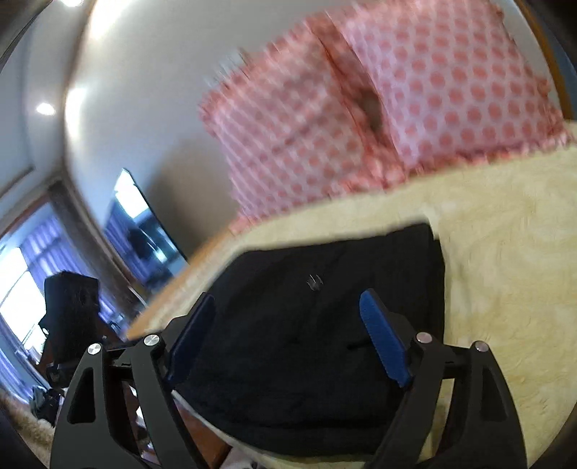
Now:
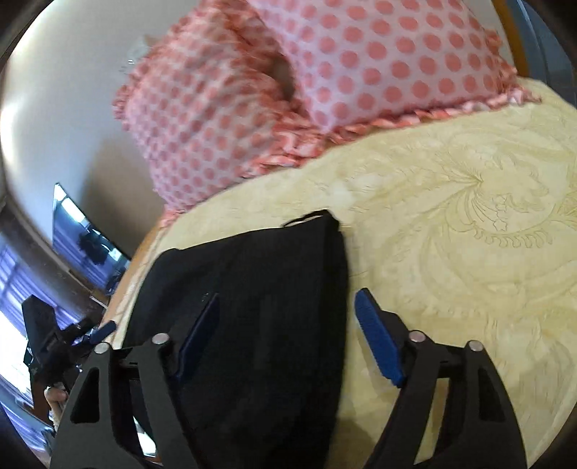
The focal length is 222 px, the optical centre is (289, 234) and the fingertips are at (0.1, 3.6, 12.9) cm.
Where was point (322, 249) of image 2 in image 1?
[421, 256]
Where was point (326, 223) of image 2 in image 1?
[427, 232]
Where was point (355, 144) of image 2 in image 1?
[435, 178]
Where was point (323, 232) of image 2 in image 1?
[426, 240]
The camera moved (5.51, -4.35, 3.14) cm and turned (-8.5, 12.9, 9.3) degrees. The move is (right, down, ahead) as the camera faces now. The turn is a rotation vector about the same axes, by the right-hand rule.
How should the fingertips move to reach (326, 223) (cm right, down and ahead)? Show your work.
Match in image 1: (427, 232)
Lens distortion: too large to triangulate
Depth by eye: about 19.6 cm
Right of the camera = (x - centre x) * depth / focal length = (326 - 289) * 19.6 / 222 = 3.3 cm
Down from the camera = (y - centre y) * depth / focal length = (223 - 234) * 19.6 / 222 = -1.0 cm
Offset = (right, down, depth) - fingertips = (3.3, -1.0, 19.6) - (0.1, 3.6, 12.9) = (3.2, -4.6, 6.7) cm
Between the fingers? no
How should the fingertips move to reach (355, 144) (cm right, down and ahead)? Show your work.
Match in image 1: (435, 178)
Lens distortion: too large to triangulate
Depth by eye: about 30.3 cm
Right of the camera: about 9.9 cm
Down from the camera: about -13.6 cm
Offset = (right, down, depth) - fingertips = (9.9, -13.6, 30.3) - (0.1, 3.6, 12.9) = (9.8, -17.2, 17.4) cm
Between the fingers? no
